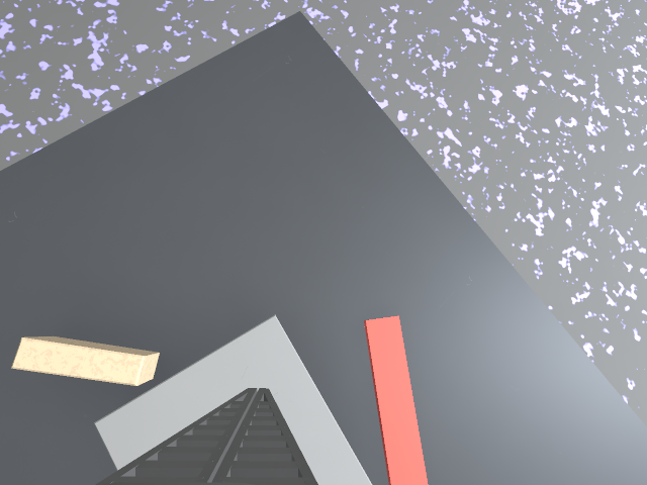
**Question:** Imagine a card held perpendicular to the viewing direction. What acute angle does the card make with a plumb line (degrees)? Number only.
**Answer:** 74

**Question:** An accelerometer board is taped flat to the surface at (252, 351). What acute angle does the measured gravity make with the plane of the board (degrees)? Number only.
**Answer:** 90

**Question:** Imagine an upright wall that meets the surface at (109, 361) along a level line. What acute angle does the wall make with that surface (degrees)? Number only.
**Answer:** 90

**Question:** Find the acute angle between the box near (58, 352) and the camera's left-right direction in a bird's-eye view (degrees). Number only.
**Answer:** 9

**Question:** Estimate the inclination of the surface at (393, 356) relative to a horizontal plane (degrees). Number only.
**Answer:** 0

